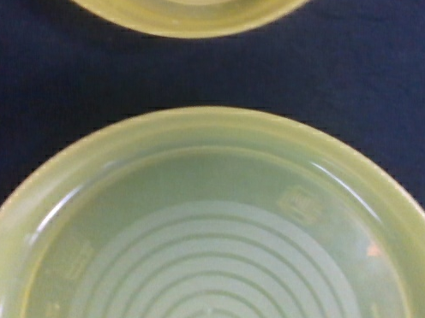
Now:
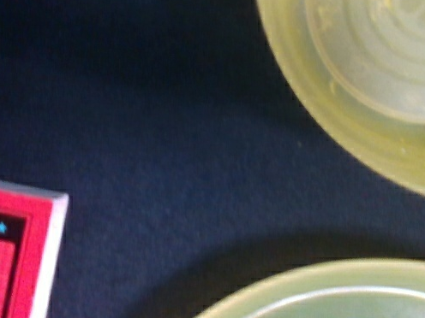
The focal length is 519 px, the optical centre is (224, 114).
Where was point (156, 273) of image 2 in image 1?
[3, 167]
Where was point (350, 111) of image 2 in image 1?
[143, 3]
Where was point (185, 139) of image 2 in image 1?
[10, 50]
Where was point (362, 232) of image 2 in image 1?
[171, 103]
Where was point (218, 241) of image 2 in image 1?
[52, 131]
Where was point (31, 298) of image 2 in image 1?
out of view
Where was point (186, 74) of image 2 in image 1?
out of view
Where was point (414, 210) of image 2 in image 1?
[210, 78]
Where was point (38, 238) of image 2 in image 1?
out of view
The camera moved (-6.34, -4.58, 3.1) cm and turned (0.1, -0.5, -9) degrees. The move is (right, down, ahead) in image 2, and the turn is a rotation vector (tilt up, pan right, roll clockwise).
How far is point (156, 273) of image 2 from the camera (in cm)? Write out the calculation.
Match in image 1: (3, 167)
Lens distortion: small
Without the rotation = (3, 167) rotated by (-0.1, 0.5, 9) degrees = (3, 133)
Parallax in x = 3 - 156 = -153 px
Pixels from centre = 3 - 224 = -221 px
Depth = (focal length × move right - pixels from centre × move ahead) / parallax = (519 × (-6.34) - (-221) × 3.1) / (-153) = (-3290.46 - (-685.1)) / (-153) = -2605.36 / (-153) = 17.0 cm
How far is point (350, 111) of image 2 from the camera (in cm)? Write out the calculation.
Match in image 1: (143, 3)
Lens distortion: small
Without the rotation = (143, 3) rotated by (-0.1, 0.5, 9) degrees = (166, -7)
Parallax in x = 166 - 350 = -184 px
Pixels from centre = 166 - 224 = -58 px
Depth = (focal length × move right - pixels from centre × move ahead) / parallax = (519 × (-6.34) - (-58) × 3.1) / (-184) = (-3290.46 - (-179.8)) / (-184) = -3110.66 / (-184) = 16.9 cm
